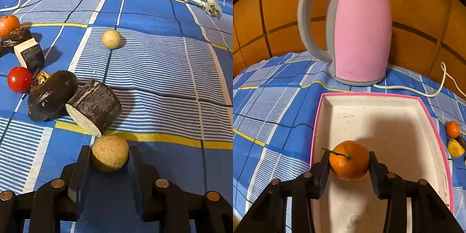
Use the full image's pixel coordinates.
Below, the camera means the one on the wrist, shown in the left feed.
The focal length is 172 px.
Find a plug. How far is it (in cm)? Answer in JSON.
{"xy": [212, 7], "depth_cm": 25.6}
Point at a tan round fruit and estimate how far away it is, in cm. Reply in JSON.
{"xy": [110, 151], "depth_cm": 10.8}
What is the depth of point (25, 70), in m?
0.15
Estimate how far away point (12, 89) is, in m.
0.15
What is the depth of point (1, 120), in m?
0.14
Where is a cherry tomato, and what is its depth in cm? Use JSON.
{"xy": [19, 79], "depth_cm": 14.6}
